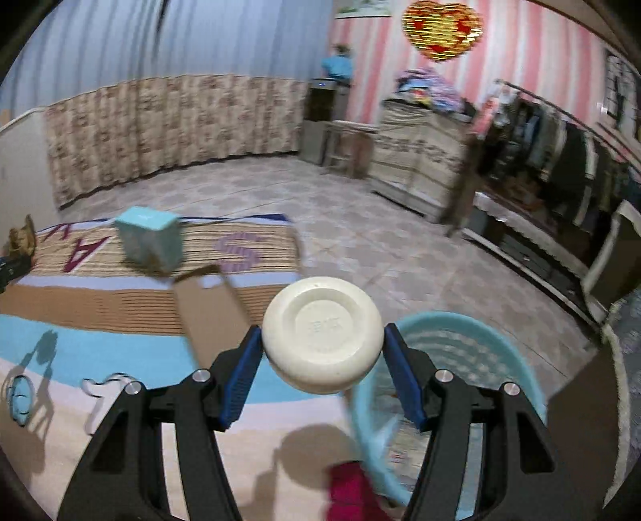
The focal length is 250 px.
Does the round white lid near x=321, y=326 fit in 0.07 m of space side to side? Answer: yes
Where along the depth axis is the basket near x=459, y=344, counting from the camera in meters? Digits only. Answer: 0.293
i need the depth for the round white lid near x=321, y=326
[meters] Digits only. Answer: 0.110
